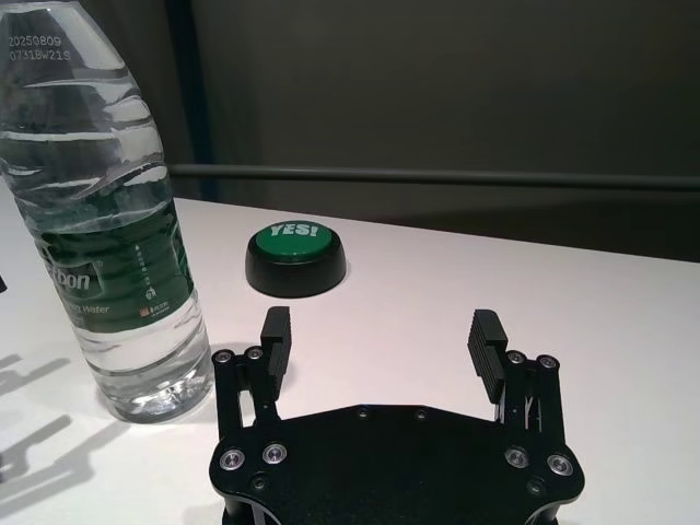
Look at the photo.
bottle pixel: (x=104, y=219)
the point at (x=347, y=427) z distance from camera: 11 centimeters
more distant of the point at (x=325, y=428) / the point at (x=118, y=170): the point at (x=118, y=170)
